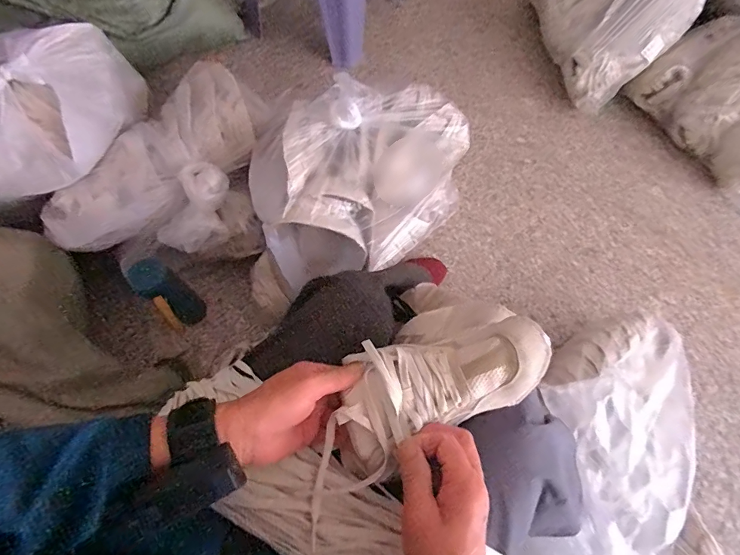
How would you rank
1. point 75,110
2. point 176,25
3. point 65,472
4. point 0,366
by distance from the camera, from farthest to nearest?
point 176,25 > point 75,110 > point 0,366 > point 65,472

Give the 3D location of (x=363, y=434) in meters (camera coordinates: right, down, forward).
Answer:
(-0.006, 0.138, 0.361)

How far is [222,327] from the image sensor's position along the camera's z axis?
87.8cm

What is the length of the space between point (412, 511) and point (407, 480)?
0.072 feet

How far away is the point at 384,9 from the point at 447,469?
1.238m

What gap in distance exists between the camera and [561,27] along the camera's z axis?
108.0 centimetres

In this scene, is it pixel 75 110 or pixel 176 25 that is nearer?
pixel 75 110

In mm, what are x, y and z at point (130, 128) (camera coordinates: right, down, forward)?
(-452, -282, 776)

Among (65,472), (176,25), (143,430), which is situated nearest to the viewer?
(65,472)

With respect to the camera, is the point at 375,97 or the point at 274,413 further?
the point at 375,97

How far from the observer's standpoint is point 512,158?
1046 mm

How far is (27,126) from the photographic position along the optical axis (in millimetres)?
679

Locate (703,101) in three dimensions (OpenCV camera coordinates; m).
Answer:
(0.783, -0.413, 0.964)

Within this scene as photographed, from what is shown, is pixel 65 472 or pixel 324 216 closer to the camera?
pixel 65 472

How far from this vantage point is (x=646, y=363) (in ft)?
2.361

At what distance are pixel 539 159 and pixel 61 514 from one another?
110.0 centimetres

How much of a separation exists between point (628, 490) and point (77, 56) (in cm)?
113.7

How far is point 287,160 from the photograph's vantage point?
0.674m

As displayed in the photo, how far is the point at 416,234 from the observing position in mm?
848

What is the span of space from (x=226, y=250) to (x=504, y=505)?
667 millimetres

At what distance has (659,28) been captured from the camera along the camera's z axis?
95.3cm

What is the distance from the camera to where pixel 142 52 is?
0.996 m

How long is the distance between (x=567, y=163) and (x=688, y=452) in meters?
0.694
